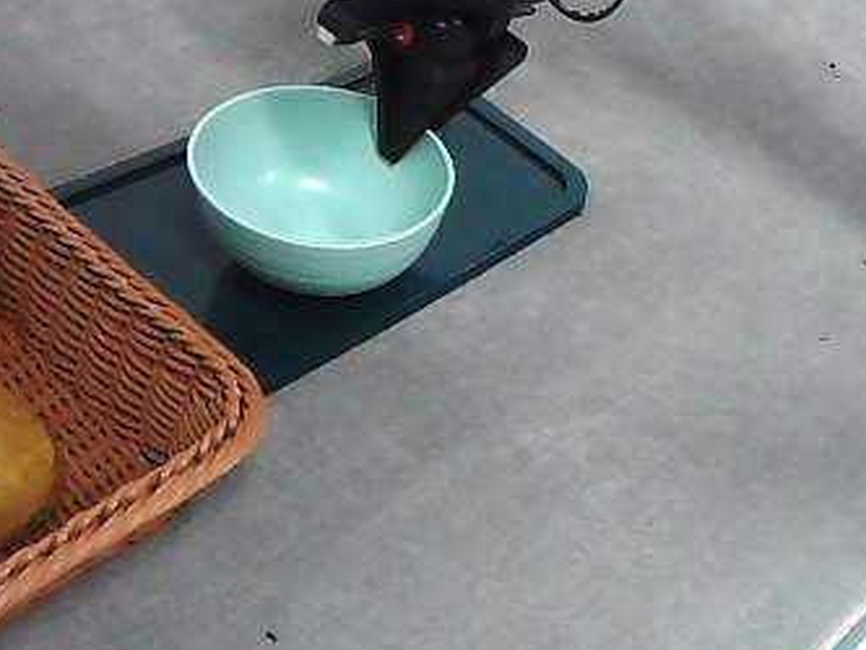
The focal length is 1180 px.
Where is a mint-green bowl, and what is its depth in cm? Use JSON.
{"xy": [305, 206], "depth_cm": 59.9}
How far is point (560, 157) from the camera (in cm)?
67.4
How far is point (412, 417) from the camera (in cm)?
53.9
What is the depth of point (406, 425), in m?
0.54
